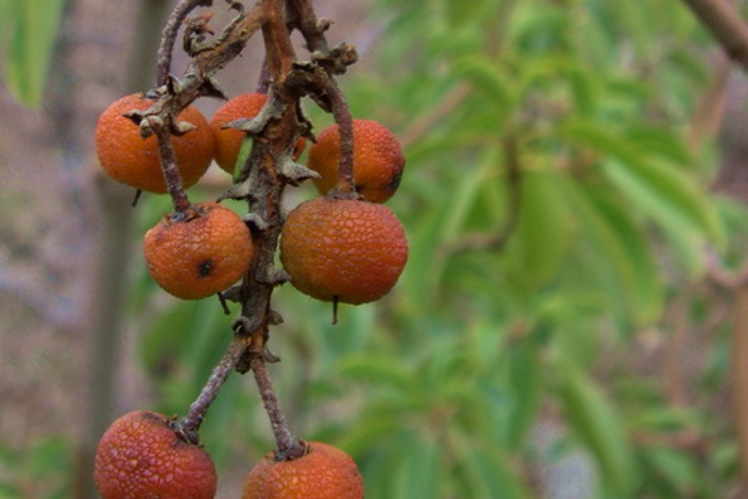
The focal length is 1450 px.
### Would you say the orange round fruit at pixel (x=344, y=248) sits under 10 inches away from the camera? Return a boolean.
True

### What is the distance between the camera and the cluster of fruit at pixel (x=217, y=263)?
~4.7 inches.

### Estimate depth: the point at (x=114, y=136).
~5.0 inches.

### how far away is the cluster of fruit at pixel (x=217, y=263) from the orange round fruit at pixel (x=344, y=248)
~0.4 inches.

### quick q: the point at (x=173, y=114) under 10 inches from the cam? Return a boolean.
True

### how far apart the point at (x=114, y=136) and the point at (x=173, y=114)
~0.3 inches.

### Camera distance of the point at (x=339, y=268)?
~4.7 inches.

